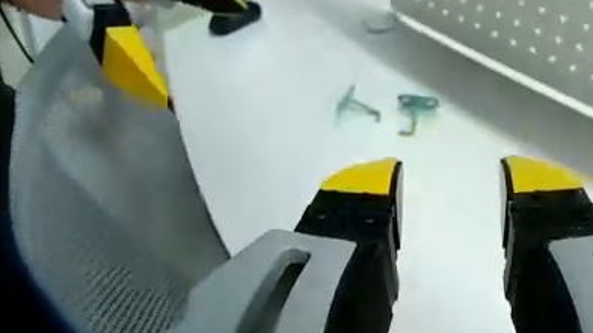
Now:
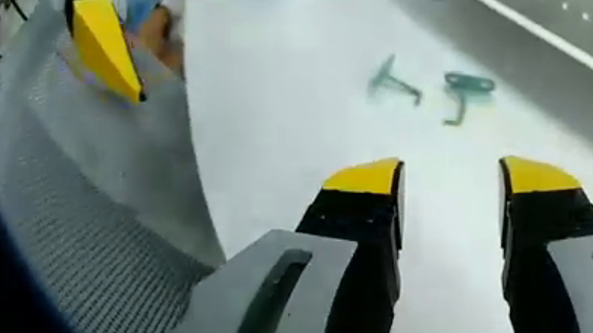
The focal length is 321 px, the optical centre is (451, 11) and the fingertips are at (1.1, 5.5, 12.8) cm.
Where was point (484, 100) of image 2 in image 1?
[430, 115]
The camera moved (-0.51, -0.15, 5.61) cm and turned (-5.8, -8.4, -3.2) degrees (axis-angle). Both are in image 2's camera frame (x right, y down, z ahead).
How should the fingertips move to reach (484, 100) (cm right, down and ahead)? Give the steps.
Match in image 1: (430, 115)
Lens distortion: too large to triangulate
Estimated depth ≈ 26.5 cm
Right of the camera ≈ 2.8 cm
Down from the camera ≈ 7.6 cm
From the fingertips = (right, down, depth) - fingertips = (2.8, 7.6, 26.5) - (1.1, 5.5, 12.8) = (1.7, 2.1, 13.7) cm
Between the fingers? no
